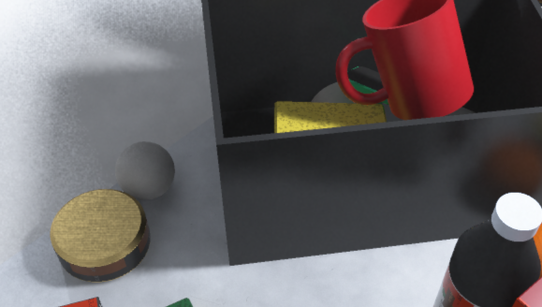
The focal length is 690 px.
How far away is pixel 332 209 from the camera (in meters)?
0.587

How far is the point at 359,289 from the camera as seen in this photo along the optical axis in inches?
24.30

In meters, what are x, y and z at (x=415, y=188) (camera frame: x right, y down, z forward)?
(0.123, 0.030, 0.580)

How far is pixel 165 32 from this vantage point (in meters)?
0.855

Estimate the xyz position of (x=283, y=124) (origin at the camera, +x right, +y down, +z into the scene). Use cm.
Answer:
(1.1, -2.5, 61.3)

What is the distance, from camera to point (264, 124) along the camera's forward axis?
74.7 centimetres

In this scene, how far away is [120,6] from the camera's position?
888mm

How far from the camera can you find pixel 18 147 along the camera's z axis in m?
0.735

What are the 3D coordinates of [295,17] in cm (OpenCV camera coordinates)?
(2.4, -13.2, 67.2)

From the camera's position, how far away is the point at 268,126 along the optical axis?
744mm

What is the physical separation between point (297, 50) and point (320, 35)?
0.029 metres

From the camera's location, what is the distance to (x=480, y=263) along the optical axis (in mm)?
460

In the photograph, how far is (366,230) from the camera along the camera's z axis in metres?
0.620
